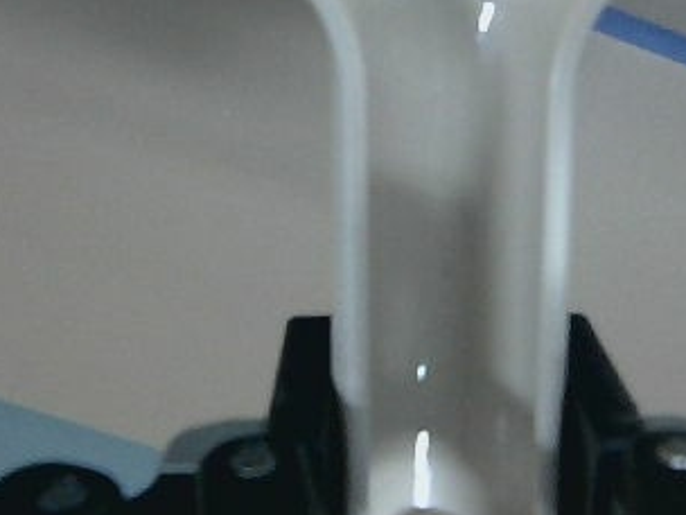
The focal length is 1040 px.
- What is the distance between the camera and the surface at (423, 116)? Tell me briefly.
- The surface at (423, 116) is at a depth of 0.14 m.
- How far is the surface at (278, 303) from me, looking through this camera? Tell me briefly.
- The z-distance from the camera to the surface at (278, 303) is 0.41 m.
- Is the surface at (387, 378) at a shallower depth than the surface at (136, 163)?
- yes
